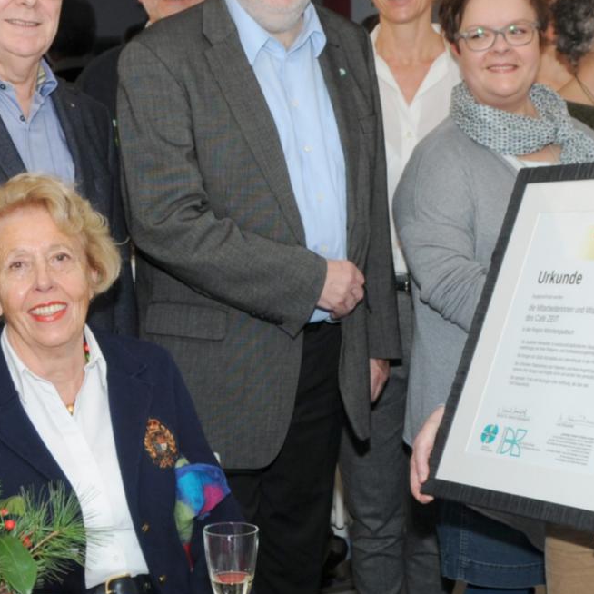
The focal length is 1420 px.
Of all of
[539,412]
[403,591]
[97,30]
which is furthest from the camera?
[97,30]

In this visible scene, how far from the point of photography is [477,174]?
3182 mm

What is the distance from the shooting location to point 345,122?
3371 mm

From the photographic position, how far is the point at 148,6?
457cm

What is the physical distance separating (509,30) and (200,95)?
680 millimetres

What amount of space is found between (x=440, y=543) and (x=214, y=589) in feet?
5.39

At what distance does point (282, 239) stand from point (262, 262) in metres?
0.14

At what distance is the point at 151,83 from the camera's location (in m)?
3.16

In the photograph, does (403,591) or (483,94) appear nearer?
(483,94)

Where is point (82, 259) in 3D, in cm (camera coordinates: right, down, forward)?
(-39, -7, 254)

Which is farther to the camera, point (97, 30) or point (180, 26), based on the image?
point (97, 30)

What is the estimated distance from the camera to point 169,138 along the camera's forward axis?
10.3 feet

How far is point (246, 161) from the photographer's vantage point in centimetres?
318

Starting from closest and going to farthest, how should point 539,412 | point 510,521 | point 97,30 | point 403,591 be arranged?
point 539,412
point 510,521
point 403,591
point 97,30

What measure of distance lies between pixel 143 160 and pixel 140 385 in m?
0.79

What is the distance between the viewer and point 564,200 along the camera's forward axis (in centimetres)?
244

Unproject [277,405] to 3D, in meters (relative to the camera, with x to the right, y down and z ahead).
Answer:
(-0.04, 0.24, 3.18)

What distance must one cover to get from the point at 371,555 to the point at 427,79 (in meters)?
1.39

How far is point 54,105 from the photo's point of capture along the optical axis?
10.5 feet

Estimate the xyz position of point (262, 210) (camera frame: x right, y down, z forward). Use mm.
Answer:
(-77, -193, 3173)

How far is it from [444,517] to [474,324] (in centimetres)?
102

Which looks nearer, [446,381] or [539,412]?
[539,412]

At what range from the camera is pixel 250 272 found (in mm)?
3057
